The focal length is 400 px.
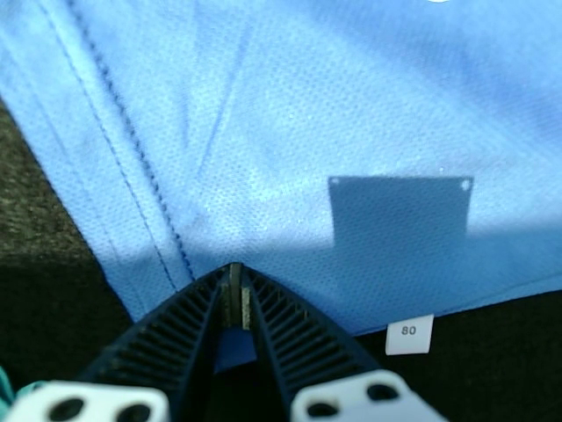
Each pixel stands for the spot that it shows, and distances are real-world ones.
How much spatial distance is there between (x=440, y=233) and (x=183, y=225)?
0.076 m

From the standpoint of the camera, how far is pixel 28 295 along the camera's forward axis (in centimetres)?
12.3

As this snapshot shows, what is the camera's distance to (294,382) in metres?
0.082

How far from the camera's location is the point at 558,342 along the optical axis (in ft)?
0.435

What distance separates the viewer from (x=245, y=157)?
11.1cm

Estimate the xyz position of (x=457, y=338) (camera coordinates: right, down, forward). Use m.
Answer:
(0.062, 0.044, 0.132)

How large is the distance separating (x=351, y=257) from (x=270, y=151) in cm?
4.0

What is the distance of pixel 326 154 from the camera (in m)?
0.113

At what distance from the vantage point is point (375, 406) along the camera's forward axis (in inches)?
2.81

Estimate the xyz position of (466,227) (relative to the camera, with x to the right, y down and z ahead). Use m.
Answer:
(0.058, 0.007, 0.120)

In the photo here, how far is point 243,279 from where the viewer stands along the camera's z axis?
0.115 meters

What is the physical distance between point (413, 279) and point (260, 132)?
0.215 ft

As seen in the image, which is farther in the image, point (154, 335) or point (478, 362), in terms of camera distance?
point (478, 362)

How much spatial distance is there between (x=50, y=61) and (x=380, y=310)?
0.387 ft

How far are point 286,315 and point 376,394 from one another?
32mm

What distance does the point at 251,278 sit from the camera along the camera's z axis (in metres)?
0.117

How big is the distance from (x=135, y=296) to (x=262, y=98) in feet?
0.226

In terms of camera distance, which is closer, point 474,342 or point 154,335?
point 154,335

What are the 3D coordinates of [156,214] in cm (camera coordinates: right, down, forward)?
(-3.2, 0.3, 11.2)

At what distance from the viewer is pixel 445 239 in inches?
4.76
